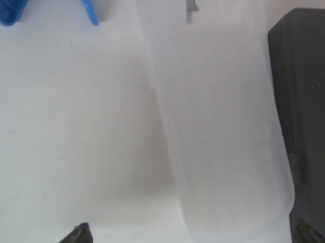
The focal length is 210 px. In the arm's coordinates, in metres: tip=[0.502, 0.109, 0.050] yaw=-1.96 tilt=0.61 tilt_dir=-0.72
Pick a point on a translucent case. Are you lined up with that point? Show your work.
Translucent case: pixel (222, 141)
Where the gripper would land if lowered straight down: (182, 209)
Error right in the picture ≈ 0.028 m
Error up in the picture ≈ 0.041 m
Picture right, in the arm's axes = (cos(yaw), sin(yaw)) = (cos(-1.96), sin(-1.96)) = (-0.379, -0.925)
Picture up, in the arm's axes = (-sin(yaw), cos(yaw)) = (0.925, -0.379)
Move = error right * picture right + error up * picture up = 0.028 * (-0.379, -0.925) + 0.041 * (0.925, -0.379) = (0.027, -0.041) m
Goal = tip + move = (0.502, 0.109) + (0.027, -0.041) = (0.529, 0.068) m
Length of the move = sqrt(0.027^2 + (-0.041)^2) = 0.049 m
Lined up (within 0.02 m)? 0.049 >= 0.02, so no
